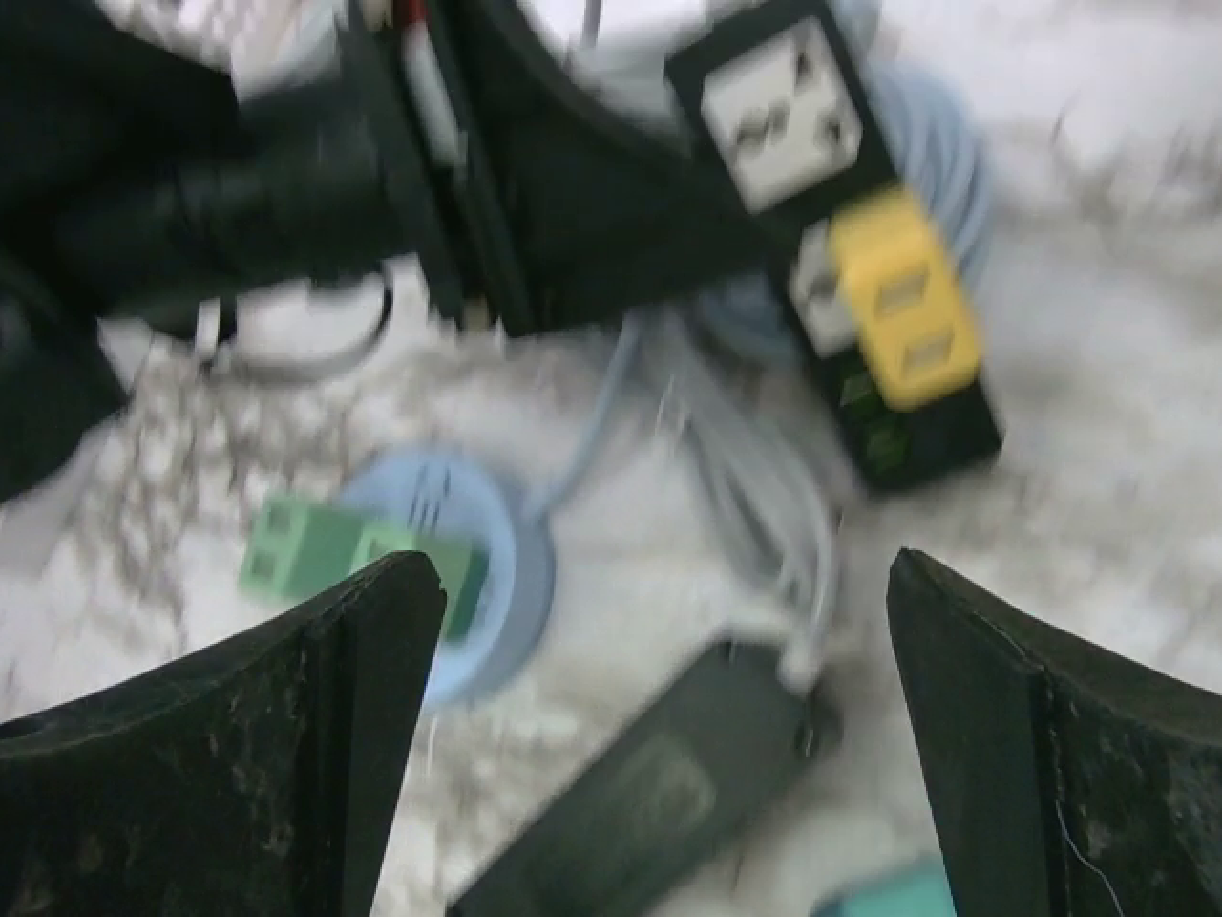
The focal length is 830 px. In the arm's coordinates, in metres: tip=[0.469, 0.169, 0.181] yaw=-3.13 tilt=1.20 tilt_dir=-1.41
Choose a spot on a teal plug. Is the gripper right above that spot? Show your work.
Teal plug: at (917, 879)
Spot straight below the gripper: (839, 638)
Error right in the image ≈ 0.019 m
Error up in the image ≈ -0.076 m
Image right, in the arm's axes = (cos(yaw), sin(yaw)) = (cos(-3.13), sin(-3.13)) = (-1.000, -0.012)
Image up, in the arm's axes = (-sin(yaw), cos(yaw)) = (0.012, -1.000)
Move = error right * image right + error up * image up = 0.019 * (-1.000, -0.012) + (-0.076) * (0.012, -1.000) = (-0.020, 0.076) m
New position = tip + move = (0.469, 0.169) + (-0.020, 0.076) = (0.449, 0.245) m
Distance to move = sqrt((-0.020)^2 + 0.076^2) = 0.079 m
Lined up (within 0.02 m)? 0.079 >= 0.02, so no
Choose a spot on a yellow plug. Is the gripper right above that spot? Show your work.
Yellow plug: at (900, 291)
Spot straight below the gripper: (839, 638)
Error right in the image ≈ 0.040 m
Error up in the image ≈ 0.080 m
Image right, in the arm's axes = (cos(yaw), sin(yaw)) = (cos(-3.13), sin(-3.13)) = (-1.000, -0.012)
Image up, in the arm's axes = (-sin(yaw), cos(yaw)) = (0.012, -1.000)
Move = error right * image right + error up * image up = 0.040 * (-1.000, -0.012) + 0.080 * (0.012, -1.000) = (-0.039, -0.080) m
New position = tip + move = (0.469, 0.169) + (-0.039, -0.080) = (0.430, 0.089) m
Distance to move = sqrt((-0.039)^2 + (-0.080)^2) = 0.089 m
Lined up (within 0.02 m)? 0.089 >= 0.02, so no
